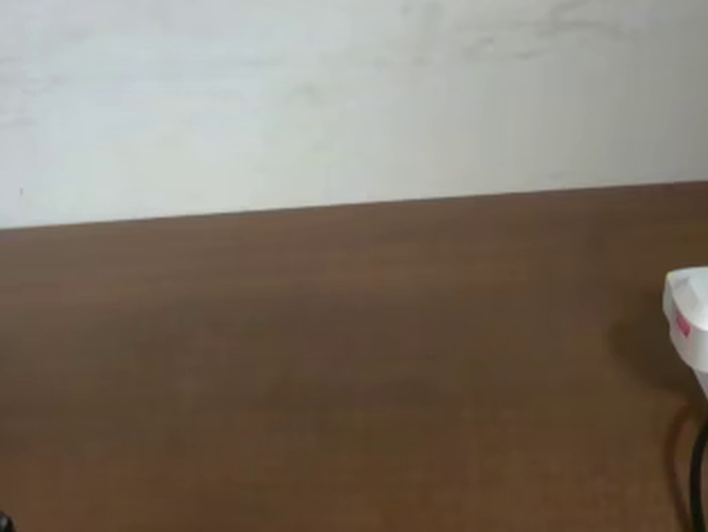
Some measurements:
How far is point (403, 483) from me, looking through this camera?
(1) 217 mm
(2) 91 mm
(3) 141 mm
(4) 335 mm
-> (4) 335 mm
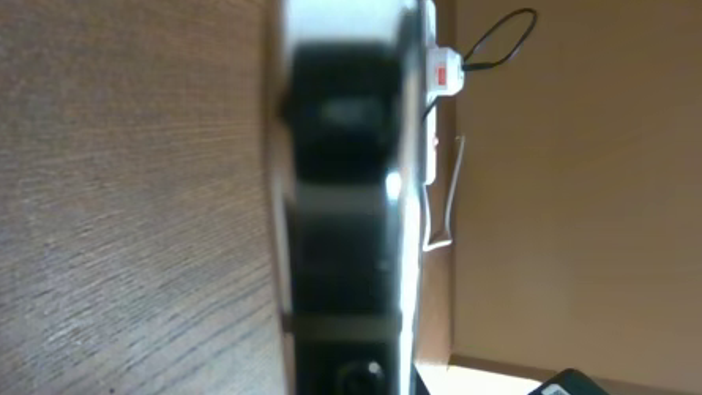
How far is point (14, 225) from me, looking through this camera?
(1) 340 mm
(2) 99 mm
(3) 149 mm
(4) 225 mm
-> (3) 149 mm
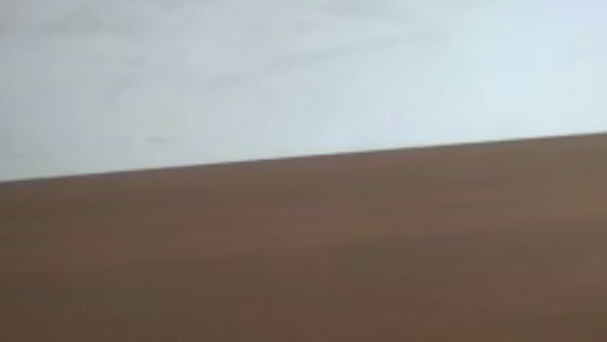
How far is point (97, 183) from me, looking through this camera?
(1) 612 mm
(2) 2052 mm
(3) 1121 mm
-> (1) 612 mm
